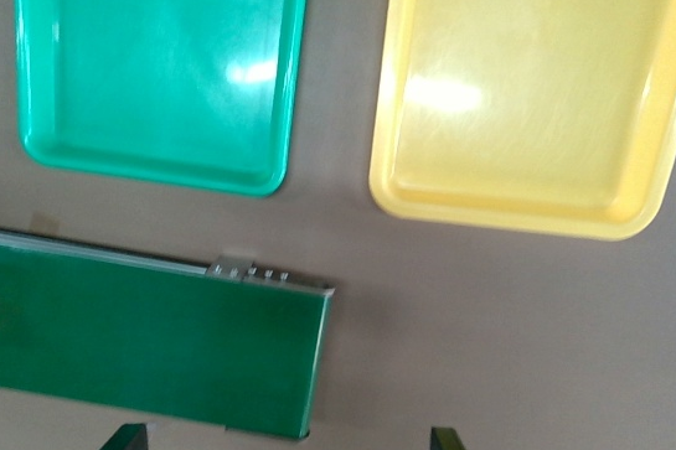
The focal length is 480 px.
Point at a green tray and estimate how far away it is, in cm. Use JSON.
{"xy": [158, 70], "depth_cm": 44.7}
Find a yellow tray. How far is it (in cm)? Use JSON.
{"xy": [538, 83], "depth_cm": 43.2}
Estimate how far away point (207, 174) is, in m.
0.459
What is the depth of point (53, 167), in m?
0.478
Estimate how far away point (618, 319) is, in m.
0.488
